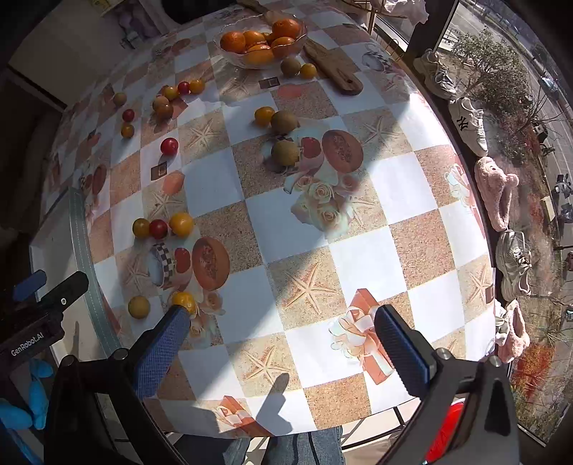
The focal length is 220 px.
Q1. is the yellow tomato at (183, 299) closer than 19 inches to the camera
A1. Yes

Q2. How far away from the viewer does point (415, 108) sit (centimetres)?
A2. That's 19.4 centimetres.

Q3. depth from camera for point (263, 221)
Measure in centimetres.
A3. 21.0 centimetres.

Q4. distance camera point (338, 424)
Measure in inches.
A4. 6.9 inches or so.

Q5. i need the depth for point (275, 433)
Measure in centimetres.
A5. That's 18.2 centimetres.

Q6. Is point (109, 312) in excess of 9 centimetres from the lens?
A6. Yes

